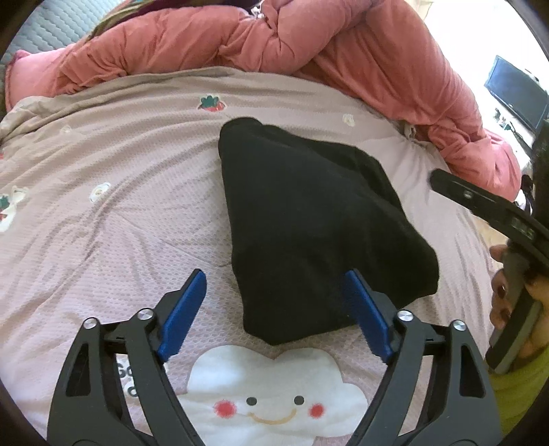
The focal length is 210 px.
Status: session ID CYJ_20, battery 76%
Q: Camera-to-pixel column 376, row 225 range?
A: 15.2 cm
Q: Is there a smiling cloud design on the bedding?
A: Yes, there is.
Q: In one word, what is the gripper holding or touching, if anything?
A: Nothing
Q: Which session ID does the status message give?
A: The session ID is CYJ_20.
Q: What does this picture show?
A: A folded black cloth item lies on a pale pinkish bedspread with a smiling cloud print, with gripper jaws in front, a bunched pink cover behind, and a hand holding a black device at the right.
Q: Compute the depth of the black garment located at column 302, row 212 in camera coordinates.
A: 14.2 cm
